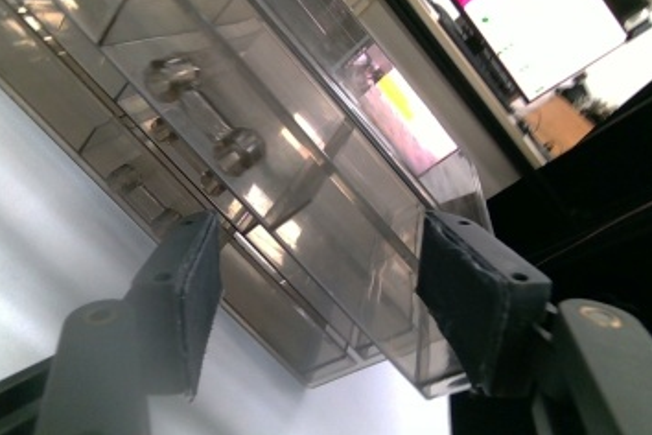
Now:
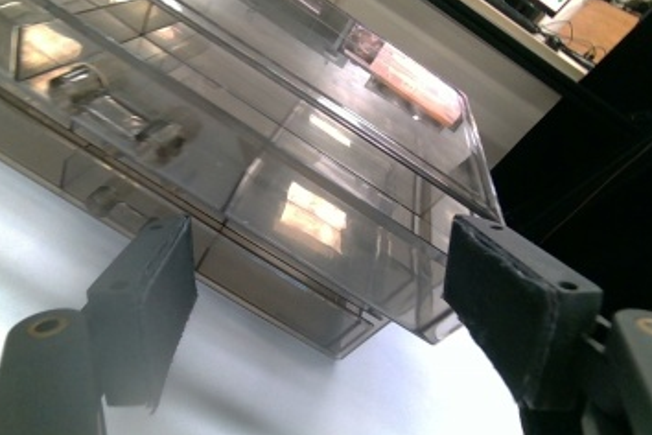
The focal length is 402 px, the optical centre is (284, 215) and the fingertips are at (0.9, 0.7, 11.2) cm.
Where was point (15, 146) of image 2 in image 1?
[41, 96]
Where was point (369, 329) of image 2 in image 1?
[350, 366]
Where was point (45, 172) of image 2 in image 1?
[65, 131]
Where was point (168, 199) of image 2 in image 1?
[192, 195]
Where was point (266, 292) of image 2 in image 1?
[259, 306]
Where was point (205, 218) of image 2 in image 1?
[223, 221]
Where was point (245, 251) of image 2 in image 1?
[253, 262]
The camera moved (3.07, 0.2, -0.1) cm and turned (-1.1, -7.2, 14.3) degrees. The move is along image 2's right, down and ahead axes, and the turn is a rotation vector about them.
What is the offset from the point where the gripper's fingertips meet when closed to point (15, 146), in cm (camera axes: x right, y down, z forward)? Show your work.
In image 1: (41, 96)
Lens distortion: small
With the camera's turn undone = (41, 96) rotated by (1.1, 7.2, -14.3) degrees = (83, 150)
Shift in x = 83 - 15 = 68 px
Pixels from centre = 83 - 284 = -201 px
Depth = (focal length · move right - pixels from centre · move ahead) / shift = (402 · 3.07 - (-201) · (-0.1)) / 68 = (1234.14 - 20.1) / 68 = 1214.04 / 68 = 17.9 cm
Right of the camera = (x - centre x) · depth / focal length = (15 - 284) · 17.9 / 402 = -12.0 cm
Down from the camera = (y - centre y) · depth / focal length = (146 - 215) · 17.9 / 402 = -3.1 cm
From the fingertips = (right, down, depth) - fingertips = (-12.0, -3.1, 17.9) - (0.9, 0.7, 11.2) = (-12.9, -3.8, 6.7) cm
Between the fingers? no
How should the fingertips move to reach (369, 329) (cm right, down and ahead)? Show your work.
In image 1: (350, 366)
Lens distortion: small
With the camera's turn undone = (350, 366) rotated by (1.1, 7.2, -14.3) degrees = (438, 335)
Shift in x = 438 - 369 = 69 px
Pixels from centre = 438 - 284 = 154 px
Depth = (focal length · move right - pixels from centre · move ahead) / shift = (402 · 3.07 - 154 · (-0.1)) / 69 = (1234.14 - (-15.4)) / 69 = 1249.54 / 69 = 18.1 cm
Right of the camera = (x - centre x) · depth / focal length = (369 - 284) · 18.1 / 402 = 3.8 cm
Down from the camera = (y - centre y) · depth / focal length = (329 - 215) · 18.1 / 402 = 5.1 cm
From the fingertips = (right, down, depth) - fingertips = (3.8, 5.1, 18.1) - (0.9, 0.7, 11.2) = (2.9, 4.4, 6.9) cm
Between the fingers? no
